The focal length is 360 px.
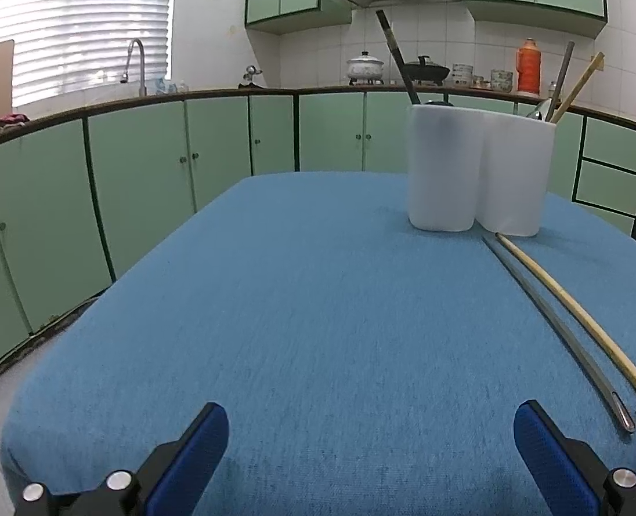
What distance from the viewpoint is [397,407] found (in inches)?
5.38

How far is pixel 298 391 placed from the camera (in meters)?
0.150

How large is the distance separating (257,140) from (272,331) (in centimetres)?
191.2

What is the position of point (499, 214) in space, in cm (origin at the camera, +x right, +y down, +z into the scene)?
(17.9, -4.7, 32.0)

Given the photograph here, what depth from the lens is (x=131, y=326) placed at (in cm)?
20.5

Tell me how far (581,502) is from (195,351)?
18.2cm

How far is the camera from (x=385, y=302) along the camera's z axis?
0.215 m

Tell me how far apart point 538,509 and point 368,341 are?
118 mm

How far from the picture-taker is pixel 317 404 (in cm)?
14.2

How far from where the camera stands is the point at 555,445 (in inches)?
2.67

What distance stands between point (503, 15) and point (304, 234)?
7.253 feet

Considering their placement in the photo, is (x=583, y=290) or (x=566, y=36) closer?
(x=583, y=290)

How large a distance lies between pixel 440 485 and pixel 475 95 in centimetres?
188.9

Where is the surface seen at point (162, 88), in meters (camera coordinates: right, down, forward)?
(-0.963, -1.038, 1.831)

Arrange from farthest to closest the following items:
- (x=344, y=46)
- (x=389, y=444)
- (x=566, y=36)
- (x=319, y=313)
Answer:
(x=344, y=46), (x=566, y=36), (x=319, y=313), (x=389, y=444)

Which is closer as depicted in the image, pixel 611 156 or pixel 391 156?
pixel 611 156

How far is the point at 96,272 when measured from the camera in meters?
1.249

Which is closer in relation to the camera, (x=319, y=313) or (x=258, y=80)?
(x=319, y=313)

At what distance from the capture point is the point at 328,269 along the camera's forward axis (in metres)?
0.262

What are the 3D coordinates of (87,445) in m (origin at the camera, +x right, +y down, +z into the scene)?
(-0.109, 0.078, 0.119)

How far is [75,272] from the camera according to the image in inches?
45.75

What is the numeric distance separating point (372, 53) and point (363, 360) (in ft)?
8.632

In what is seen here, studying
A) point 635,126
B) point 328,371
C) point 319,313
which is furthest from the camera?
point 635,126
